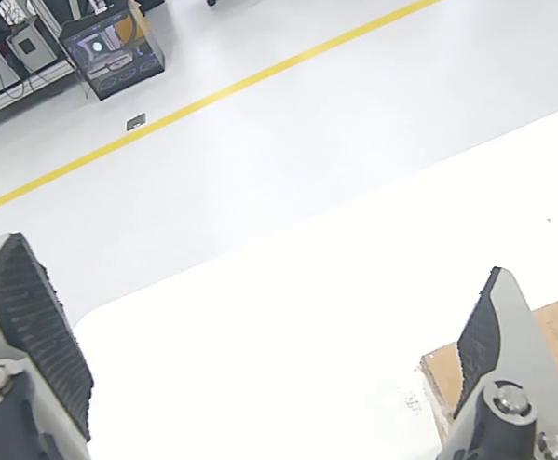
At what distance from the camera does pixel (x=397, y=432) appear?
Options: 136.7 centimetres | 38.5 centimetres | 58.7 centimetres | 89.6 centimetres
38.5 centimetres
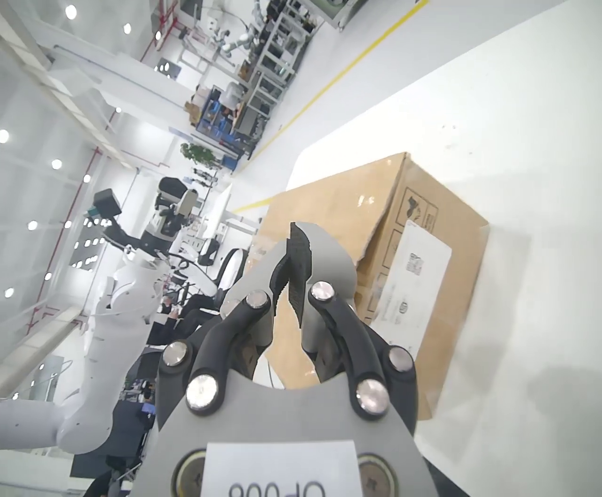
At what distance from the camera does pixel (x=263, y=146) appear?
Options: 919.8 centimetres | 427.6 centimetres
427.6 centimetres
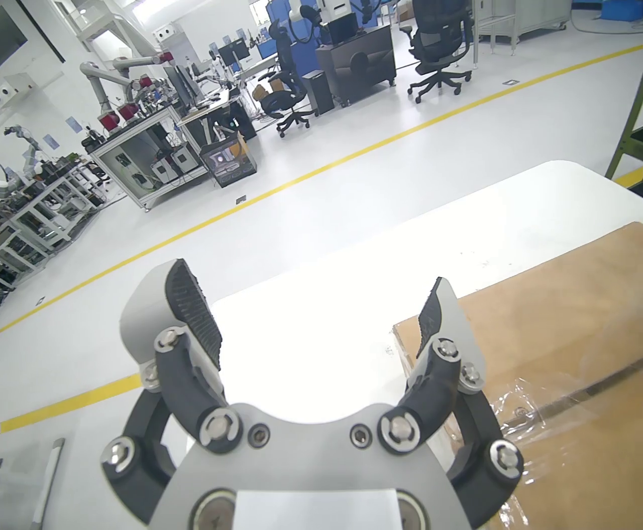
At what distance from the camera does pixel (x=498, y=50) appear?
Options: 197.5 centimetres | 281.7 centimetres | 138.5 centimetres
281.7 centimetres
